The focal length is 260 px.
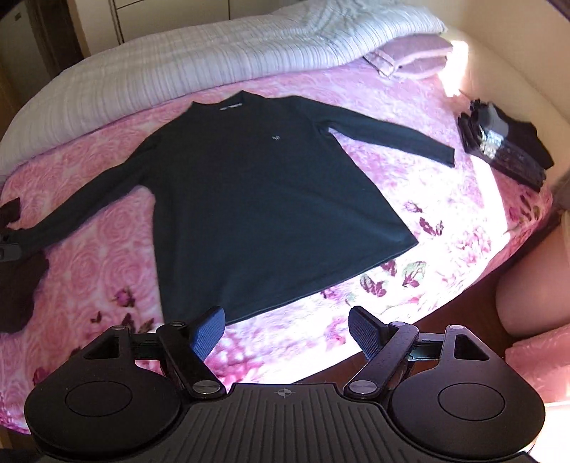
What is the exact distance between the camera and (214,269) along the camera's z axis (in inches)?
17.20

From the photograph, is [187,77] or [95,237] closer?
[95,237]

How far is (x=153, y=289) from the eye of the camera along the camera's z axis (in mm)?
415

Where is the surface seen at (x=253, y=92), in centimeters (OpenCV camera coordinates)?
(-8.1, -45.3, 69.8)

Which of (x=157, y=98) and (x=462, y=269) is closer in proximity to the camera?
(x=462, y=269)

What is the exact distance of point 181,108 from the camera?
2.194 ft

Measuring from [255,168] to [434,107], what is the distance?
712mm

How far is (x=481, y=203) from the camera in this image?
0.53 m

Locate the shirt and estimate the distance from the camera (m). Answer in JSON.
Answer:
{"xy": [257, 199], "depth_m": 0.509}

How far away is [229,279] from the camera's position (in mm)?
428

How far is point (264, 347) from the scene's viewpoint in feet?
1.25

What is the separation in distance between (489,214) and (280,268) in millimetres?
539

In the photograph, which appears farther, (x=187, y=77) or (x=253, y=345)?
(x=187, y=77)

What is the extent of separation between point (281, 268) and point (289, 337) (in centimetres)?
11.5

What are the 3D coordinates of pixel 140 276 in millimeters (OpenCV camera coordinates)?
(-248, 53, 425)

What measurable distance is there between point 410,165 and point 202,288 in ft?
1.77

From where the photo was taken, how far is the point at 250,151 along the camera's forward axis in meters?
0.58

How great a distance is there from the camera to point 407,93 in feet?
2.54
